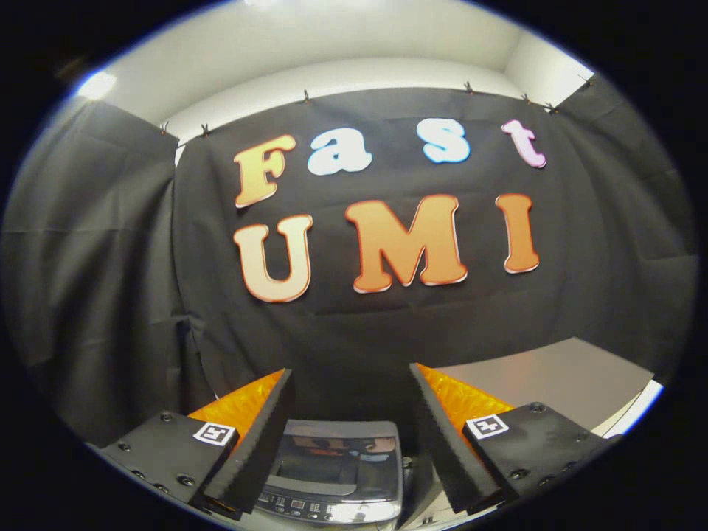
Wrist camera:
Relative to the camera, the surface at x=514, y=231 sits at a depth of 0.729 m.
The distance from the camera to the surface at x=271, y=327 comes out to 0.859 m.
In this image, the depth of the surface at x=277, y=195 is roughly 0.873 m.
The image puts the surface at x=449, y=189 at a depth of 0.772 m.
